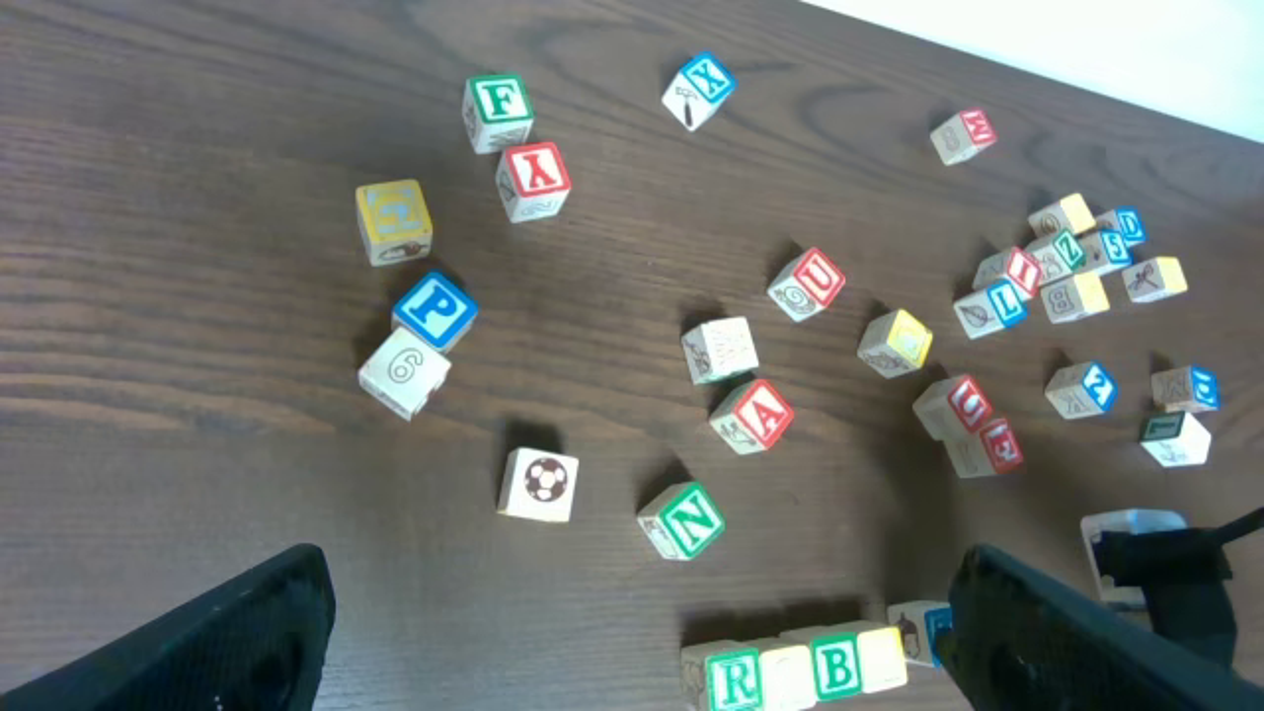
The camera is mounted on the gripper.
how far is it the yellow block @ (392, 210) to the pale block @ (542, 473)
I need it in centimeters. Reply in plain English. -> The direct distance between the yellow block @ (392, 210) and the pale block @ (542, 473) works out to 15 centimetres.
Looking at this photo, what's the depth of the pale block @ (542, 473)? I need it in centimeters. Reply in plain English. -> The pale block @ (542, 473) is at a depth of 30 centimetres.
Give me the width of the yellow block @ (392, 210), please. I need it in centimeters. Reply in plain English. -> In reality, the yellow block @ (392, 210) is 3 centimetres wide.
